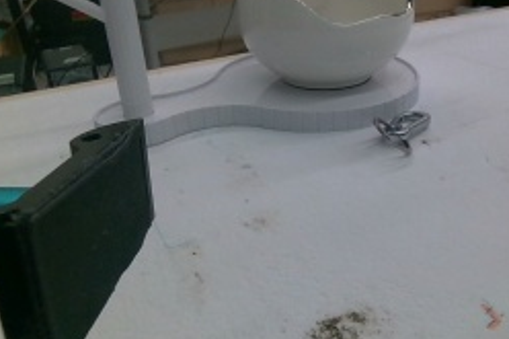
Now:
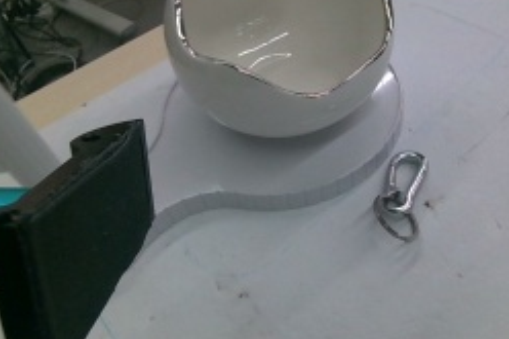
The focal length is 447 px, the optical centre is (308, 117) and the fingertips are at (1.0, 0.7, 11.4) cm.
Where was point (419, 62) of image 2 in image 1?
[441, 77]
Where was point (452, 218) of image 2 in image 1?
[445, 151]
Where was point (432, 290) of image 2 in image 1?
[413, 182]
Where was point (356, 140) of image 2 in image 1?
[371, 96]
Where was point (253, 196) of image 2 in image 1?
[275, 113]
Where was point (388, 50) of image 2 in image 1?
[405, 19]
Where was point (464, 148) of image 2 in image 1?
[468, 120]
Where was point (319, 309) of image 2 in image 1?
[308, 179]
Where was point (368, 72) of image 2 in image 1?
[384, 25]
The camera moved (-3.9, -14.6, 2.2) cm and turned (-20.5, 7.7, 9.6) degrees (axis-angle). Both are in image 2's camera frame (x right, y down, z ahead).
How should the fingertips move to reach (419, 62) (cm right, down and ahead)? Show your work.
In image 1: (441, 77)
Lens distortion: small
With the camera's turn undone = (441, 77) rotated by (20.5, -7.7, -9.6) degrees = (365, -112)
Shift in y = -112 − 62 = -174 px
Pixels from centre = -112 − 117 = -229 px
Depth = (focal length × move down − pixels from centre × move ahead) / shift = (447 × (-14.6) − (-229) × 2.2) / (-174) = (-6526.2 − (-503.8)) / (-174) = -6022.4 / (-174) = 34.6 cm
Right of the camera = (x − centre x) × depth / focal length = (419 − 308) × 34.6 / 447 = 8.6 cm
Down from the camera = (y − centre y) × depth / focal length = (62 − 117) × 34.6 / 447 = -4.3 cm
Offset = (right, down, depth) − fingertips = (8.6, -4.3, 34.6) − (1.0, 0.7, 11.4) = (7.6, -5.0, 23.2) cm
Is that point where the fingertips would close? no
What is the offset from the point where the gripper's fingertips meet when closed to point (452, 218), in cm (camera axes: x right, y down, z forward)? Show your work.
In image 1: (445, 151)
Lens distortion: small
With the camera's turn undone = (445, 151) rotated by (20.5, -7.7, -9.6) degrees = (376, -30)
Shift in y = -30 − 218 = -248 px
Pixels from centre = -30 − 117 = -147 px
Depth = (focal length × move down − pixels from centre × move ahead) / shift = (447 × (-14.6) − (-147) × 2.2) / (-248) = (-6526.2 − (-323.4)) / (-248) = -6202.8 / (-248) = 25.0 cm
Right of the camera = (x − centre x) × depth / focal length = (452 − 308) × 25.0 / 447 = 8.1 cm
Down from the camera = (y − centre y) × depth / focal length = (218 − 117) × 25.0 / 447 = 5.6 cm
Offset = (right, down, depth) − fingertips = (8.1, 5.6, 25.0) − (1.0, 0.7, 11.4) = (7.1, 4.9, 13.6) cm
Is that point where the fingertips would close? no
